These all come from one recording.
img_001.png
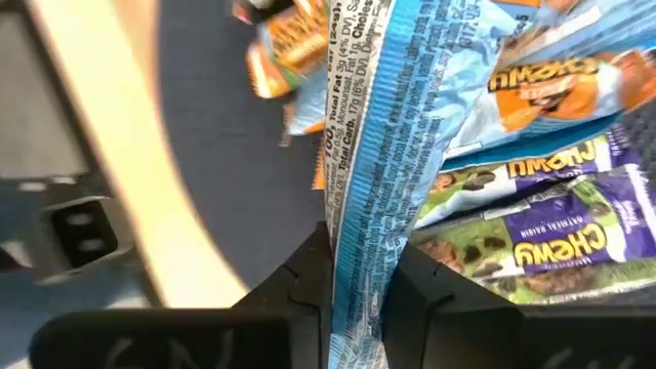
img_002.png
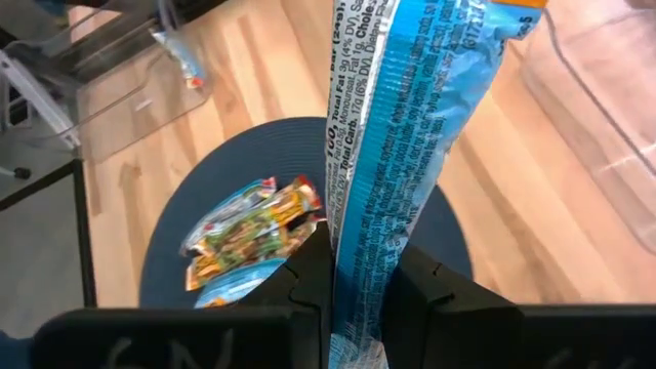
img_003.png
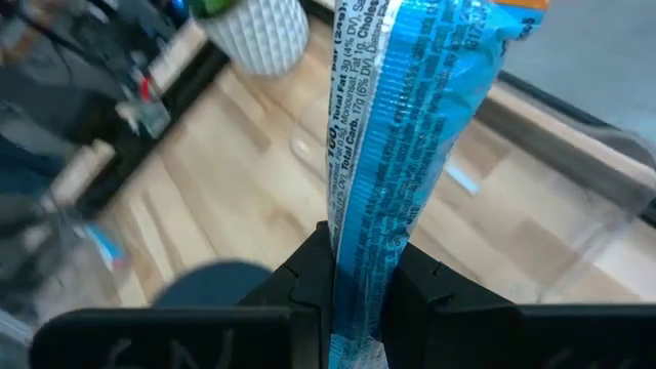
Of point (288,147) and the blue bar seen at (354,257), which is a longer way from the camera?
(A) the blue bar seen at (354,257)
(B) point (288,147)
(B) point (288,147)
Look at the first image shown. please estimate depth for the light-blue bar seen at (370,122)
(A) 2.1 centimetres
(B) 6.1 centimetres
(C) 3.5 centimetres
(B) 6.1 centimetres
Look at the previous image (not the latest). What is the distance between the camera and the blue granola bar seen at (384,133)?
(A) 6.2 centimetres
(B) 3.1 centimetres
(A) 6.2 centimetres
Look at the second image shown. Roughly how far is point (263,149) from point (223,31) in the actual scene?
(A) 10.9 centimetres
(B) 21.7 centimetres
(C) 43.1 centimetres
(B) 21.7 centimetres
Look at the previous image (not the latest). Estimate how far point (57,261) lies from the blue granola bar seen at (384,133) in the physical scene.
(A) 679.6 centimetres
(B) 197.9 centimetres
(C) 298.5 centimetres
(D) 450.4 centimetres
(B) 197.9 centimetres
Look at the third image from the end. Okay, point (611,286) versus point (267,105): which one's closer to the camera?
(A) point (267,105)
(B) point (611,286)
(B) point (611,286)
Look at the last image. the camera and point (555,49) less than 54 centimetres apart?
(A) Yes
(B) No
(A) Yes
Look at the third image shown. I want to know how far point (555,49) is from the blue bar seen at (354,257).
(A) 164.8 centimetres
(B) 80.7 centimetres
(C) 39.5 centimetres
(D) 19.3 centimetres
(C) 39.5 centimetres
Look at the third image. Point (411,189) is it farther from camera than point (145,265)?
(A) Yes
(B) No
(B) No
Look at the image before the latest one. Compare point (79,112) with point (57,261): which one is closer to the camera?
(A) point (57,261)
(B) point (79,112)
(B) point (79,112)
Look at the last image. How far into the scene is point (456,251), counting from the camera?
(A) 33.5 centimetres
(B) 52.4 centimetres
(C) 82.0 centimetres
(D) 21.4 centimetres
(A) 33.5 centimetres
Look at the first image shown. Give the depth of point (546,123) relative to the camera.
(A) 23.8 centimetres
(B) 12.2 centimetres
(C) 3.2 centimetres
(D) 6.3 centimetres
(B) 12.2 centimetres
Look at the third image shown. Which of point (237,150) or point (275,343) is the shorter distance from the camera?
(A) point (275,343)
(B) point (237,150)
(A) point (275,343)
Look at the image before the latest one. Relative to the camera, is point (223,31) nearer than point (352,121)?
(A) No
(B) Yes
(A) No
